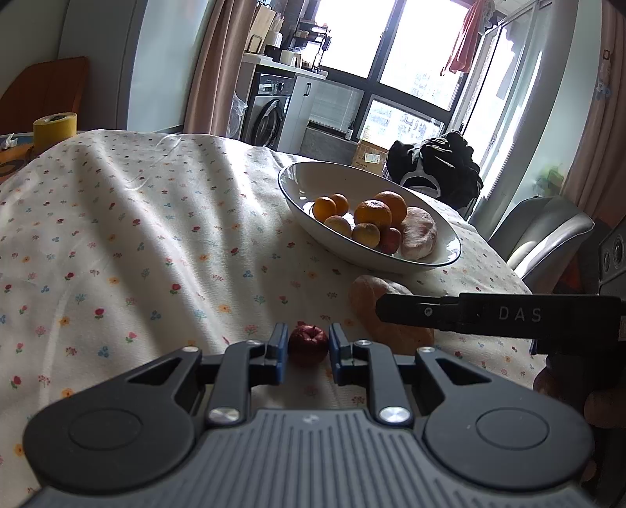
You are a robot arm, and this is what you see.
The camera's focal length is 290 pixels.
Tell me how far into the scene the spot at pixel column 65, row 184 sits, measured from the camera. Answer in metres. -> Looks like 0.226 metres.
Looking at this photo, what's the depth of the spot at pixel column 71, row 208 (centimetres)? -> 20.4 centimetres.
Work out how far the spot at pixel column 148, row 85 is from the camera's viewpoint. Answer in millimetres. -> Maybe 714 millimetres.
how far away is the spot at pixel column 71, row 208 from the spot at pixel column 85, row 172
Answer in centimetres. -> About 7.3 centimetres apart.
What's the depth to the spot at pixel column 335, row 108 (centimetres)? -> 256.9 centimetres from the camera.
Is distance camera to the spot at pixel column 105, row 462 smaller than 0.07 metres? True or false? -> true
